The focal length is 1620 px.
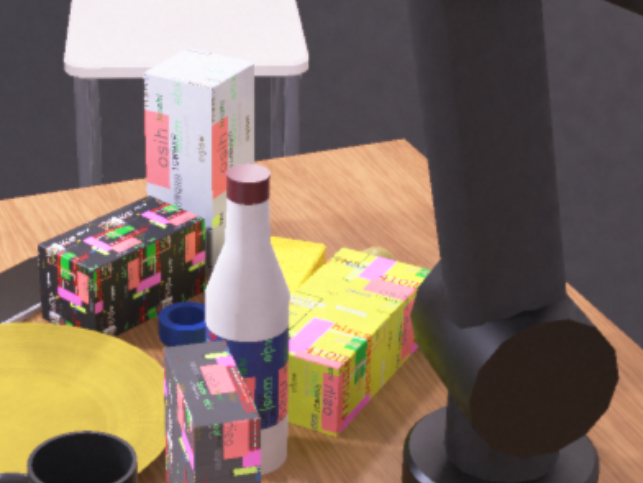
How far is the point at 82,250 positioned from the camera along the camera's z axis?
1.340 m

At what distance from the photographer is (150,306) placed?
137.9cm

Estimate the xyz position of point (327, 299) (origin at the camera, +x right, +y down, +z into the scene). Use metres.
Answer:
(0.005, 0.047, 1.297)

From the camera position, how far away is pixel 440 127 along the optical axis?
1009 mm

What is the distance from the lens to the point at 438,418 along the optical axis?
1.199m

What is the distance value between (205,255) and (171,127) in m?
0.121

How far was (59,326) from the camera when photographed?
133.1 cm

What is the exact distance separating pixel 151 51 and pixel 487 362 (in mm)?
1978

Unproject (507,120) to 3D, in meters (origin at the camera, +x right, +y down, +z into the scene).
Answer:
(0.114, -0.074, 0.994)

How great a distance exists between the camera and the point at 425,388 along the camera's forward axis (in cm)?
129.9

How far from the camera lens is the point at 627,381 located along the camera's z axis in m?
1.316

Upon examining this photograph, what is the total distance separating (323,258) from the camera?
1457 mm

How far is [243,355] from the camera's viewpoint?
3.736 feet

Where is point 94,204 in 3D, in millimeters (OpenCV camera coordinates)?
(-221, -36, 1580)
